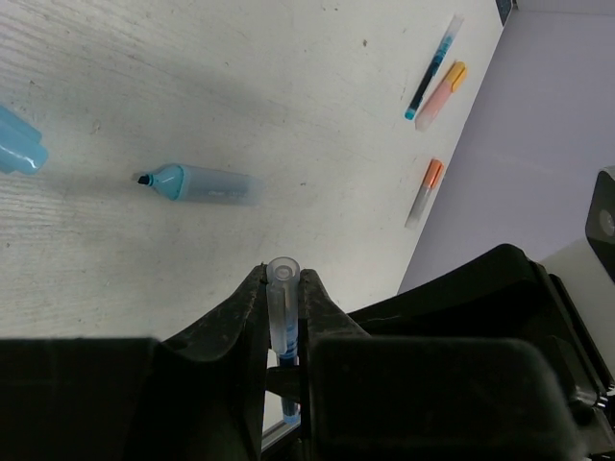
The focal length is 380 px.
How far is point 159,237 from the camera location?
25.5 centimetres

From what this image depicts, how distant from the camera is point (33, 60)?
0.542 ft

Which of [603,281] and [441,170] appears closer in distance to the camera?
[603,281]

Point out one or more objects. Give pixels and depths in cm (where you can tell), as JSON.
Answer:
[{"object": "clear cap", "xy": [283, 299]}, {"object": "thin blue pen", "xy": [432, 65], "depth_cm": 46.4}, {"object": "pink highlighter", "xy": [437, 99], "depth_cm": 50.0}, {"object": "pale highlighter", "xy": [423, 192], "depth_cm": 60.8}]

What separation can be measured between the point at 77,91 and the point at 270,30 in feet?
0.445

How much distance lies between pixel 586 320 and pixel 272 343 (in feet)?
0.406

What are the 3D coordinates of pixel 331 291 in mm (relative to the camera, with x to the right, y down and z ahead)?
(41, 76, 501)

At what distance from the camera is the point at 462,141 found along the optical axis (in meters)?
0.705

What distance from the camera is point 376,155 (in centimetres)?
44.7

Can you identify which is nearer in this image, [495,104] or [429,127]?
[429,127]

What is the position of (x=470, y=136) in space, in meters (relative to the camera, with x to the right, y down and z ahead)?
(0.316, -0.181, 0.697)

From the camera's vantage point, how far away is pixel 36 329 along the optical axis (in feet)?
0.702

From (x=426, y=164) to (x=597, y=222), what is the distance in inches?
18.60

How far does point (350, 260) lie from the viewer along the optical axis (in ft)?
1.666

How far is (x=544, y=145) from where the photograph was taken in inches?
24.92

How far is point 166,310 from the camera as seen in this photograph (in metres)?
0.287

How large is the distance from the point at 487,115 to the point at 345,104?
44.8cm
